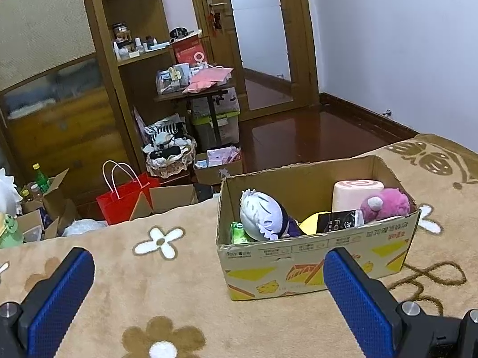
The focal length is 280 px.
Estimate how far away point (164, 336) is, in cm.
30.5
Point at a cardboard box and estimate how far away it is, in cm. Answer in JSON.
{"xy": [316, 268], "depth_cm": 29.1}
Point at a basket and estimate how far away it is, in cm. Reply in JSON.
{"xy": [168, 156], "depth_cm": 133.0}
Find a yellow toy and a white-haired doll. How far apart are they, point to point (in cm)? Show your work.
Yellow toy: pixel (311, 223), depth ≈ 36.7 cm
White-haired doll: pixel (260, 214), depth ≈ 29.8 cm
Gap across the image ≈ 9.2 cm
Depth gap = 36.7 − 29.8 = 6.9 cm
Straight-line distance = √(gap across the image² + depth gap²) = √(9.2² + 6.9²) = 11.5 cm
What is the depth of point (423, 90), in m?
1.149
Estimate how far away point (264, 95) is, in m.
2.122
